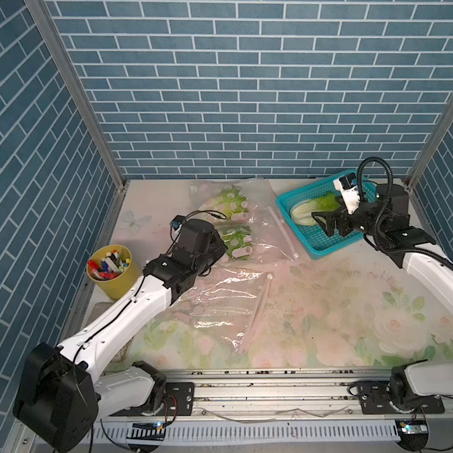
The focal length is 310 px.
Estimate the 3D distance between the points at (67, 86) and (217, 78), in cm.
45.5
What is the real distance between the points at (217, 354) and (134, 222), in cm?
55.7
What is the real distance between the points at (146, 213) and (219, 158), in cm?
34.2
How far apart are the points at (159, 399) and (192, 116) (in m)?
0.823
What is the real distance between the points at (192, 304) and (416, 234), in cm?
62.5
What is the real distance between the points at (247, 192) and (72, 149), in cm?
60.4
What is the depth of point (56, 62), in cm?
87.3
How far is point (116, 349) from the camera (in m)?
0.466
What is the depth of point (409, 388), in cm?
64.6
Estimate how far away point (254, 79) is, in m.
0.953
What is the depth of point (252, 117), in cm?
104.9
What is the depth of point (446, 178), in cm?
106.9
